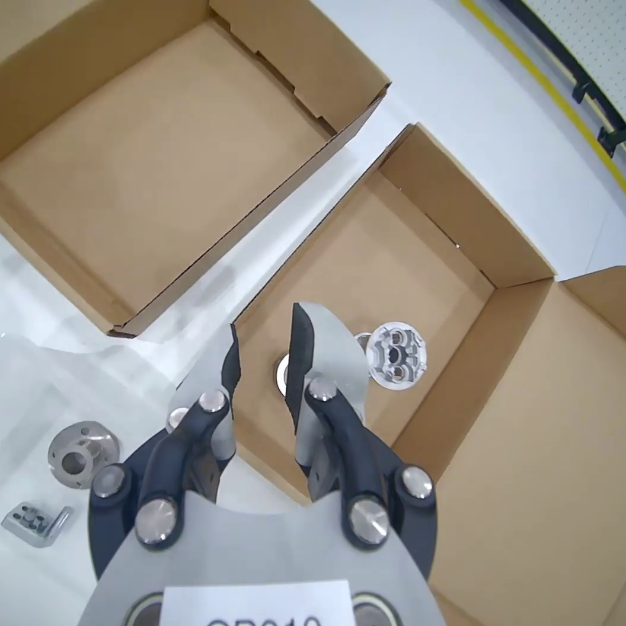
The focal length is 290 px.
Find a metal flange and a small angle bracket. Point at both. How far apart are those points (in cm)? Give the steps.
Metal flange: at (82, 453), depth ≈ 23.2 cm
Small angle bracket: at (37, 520), depth ≈ 22.5 cm
Difference across the image ≈ 6.4 cm
Depth difference = 23.2 - 22.5 = 0.7 cm
Straight-line distance = √(difference across the image² + depth difference²) = √(6.4² + 0.7²) = 6.4 cm
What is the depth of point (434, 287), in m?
0.31
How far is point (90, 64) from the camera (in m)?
0.24
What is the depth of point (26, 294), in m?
0.25
